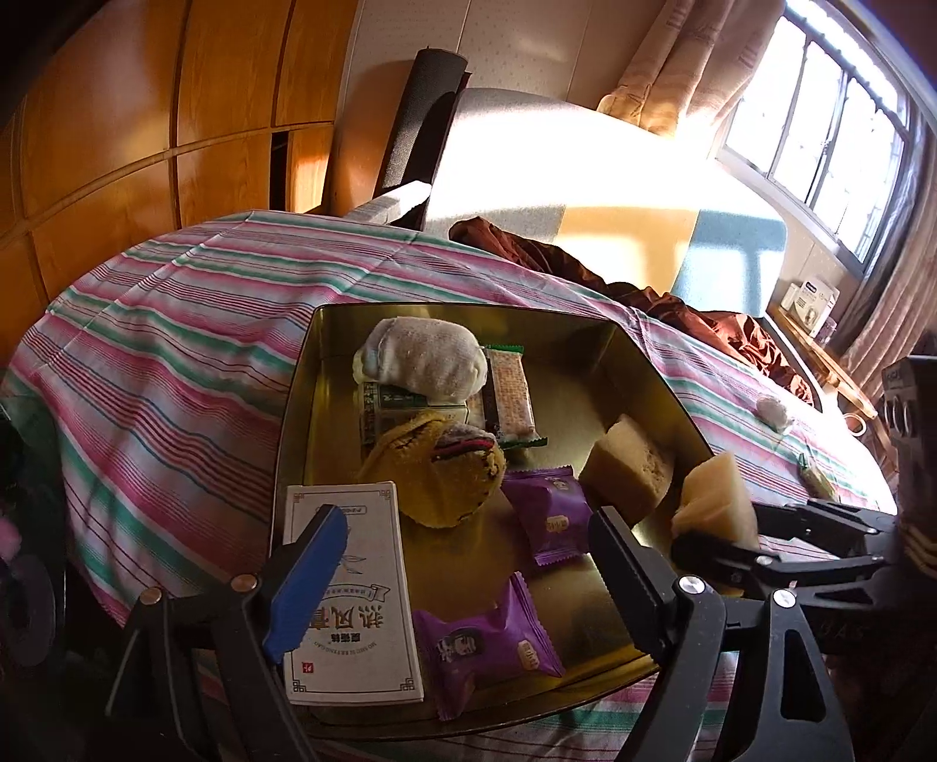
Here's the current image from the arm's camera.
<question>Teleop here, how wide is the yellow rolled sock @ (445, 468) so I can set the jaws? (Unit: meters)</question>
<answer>0.066 m</answer>
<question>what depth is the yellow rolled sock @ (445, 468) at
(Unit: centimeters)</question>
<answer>17.7 cm</answer>
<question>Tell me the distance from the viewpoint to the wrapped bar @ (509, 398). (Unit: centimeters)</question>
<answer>26.5 cm</answer>
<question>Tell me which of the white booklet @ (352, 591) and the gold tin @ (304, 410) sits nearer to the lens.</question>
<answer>The white booklet</answer>
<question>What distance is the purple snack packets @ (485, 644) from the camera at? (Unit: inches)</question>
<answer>5.0 in</answer>
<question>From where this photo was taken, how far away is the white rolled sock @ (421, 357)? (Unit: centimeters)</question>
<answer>21.1 cm</answer>
